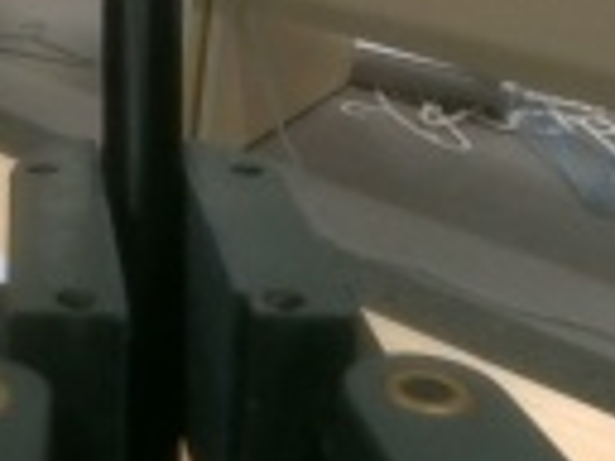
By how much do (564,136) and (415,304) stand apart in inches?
27.89

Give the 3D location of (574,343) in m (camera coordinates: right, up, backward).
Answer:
(0.352, -0.153, -1.597)

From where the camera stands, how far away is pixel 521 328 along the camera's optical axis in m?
1.603

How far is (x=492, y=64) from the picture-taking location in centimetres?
148.6

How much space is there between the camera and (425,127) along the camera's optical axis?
83.13 inches

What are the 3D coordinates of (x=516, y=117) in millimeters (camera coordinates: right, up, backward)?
(393, 227, -2217)

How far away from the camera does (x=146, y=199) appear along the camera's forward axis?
10.0 cm

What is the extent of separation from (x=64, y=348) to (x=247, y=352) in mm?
13

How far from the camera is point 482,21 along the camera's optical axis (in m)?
1.457

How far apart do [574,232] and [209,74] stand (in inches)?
25.48

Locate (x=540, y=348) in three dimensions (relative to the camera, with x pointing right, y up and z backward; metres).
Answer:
(0.303, -0.158, -1.568)

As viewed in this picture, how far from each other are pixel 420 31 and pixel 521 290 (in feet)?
1.415

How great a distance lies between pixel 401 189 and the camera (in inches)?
74.29

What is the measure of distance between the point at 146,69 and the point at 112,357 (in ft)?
0.116

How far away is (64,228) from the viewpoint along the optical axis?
88mm

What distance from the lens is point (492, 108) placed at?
2.235 metres

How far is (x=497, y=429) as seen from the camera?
2.87 inches
